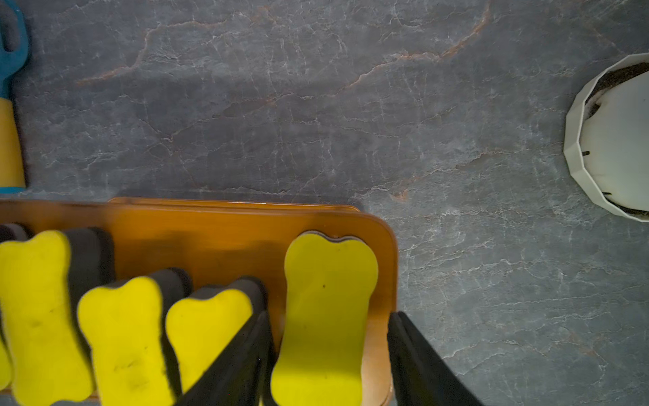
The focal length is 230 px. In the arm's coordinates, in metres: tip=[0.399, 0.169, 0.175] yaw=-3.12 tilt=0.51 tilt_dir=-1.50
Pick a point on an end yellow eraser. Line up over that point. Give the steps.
End yellow eraser: at (330, 268)
Spot straight below the gripper: (327, 327)
Error right in the image ≈ 0.000 m
Error up in the image ≈ 0.022 m
Image right, in the arm's axes = (cos(yaw), sin(yaw)) = (cos(-3.12), sin(-3.12)) = (-1.000, -0.022)
Image up, in the arm's axes = (-sin(yaw), cos(yaw)) = (0.022, -1.000)
Move = error right × image right + error up × image up = 0.000 × (-1.000, -0.022) + 0.022 × (0.022, -1.000) = (0.000, -0.022) m
New position = tip + move = (0.399, 0.169) + (0.000, -0.022) = (0.399, 0.147) m
Length of the move = √(0.000² + (-0.022)²) = 0.022 m
Lined up before the move (within 0.02 m)? 0.022 ≥ 0.02, so no
